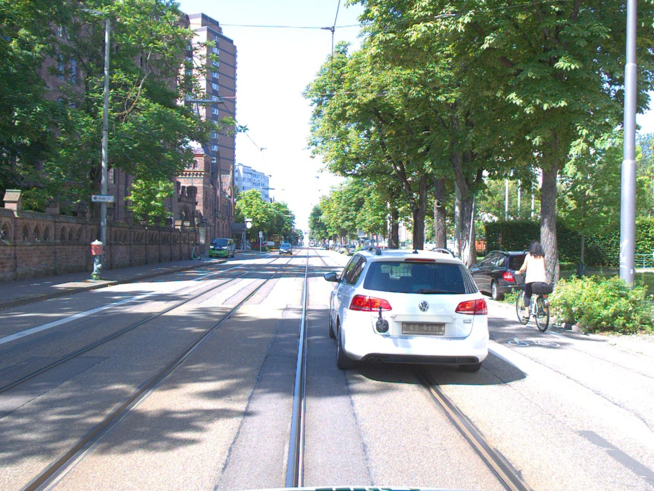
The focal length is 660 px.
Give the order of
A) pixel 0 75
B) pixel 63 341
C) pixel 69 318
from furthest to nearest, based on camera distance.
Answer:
pixel 0 75, pixel 69 318, pixel 63 341

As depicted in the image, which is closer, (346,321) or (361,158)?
(346,321)

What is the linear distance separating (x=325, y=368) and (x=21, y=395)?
10.9 ft

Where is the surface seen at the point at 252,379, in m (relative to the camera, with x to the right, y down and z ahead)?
(-0.83, 1.42, 7.33)

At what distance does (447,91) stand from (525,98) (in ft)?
30.2

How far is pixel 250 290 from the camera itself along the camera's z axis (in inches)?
801

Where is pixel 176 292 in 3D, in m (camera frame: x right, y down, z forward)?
(-4.41, 1.32, 19.45)

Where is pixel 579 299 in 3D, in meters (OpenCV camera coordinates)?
(4.97, 1.00, 12.94)

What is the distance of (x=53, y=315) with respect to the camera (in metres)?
13.4

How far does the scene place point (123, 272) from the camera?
2985 centimetres

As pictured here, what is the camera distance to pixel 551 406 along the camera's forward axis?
20.7 ft

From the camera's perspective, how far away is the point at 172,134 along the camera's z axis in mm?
36798

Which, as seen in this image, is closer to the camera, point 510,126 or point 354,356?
point 354,356

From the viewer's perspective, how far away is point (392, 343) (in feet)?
22.0

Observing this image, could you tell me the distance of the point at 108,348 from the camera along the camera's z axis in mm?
9262

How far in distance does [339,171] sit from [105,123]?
15.7 m

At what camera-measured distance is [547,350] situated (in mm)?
9929

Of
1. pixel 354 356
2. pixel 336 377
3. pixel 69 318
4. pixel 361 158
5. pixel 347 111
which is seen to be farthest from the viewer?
pixel 361 158

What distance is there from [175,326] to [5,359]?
11.7ft

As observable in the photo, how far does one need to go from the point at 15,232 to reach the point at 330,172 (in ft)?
91.4

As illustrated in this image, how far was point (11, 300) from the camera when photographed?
52.5ft

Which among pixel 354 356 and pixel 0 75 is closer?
pixel 354 356

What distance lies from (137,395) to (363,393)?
2.26m
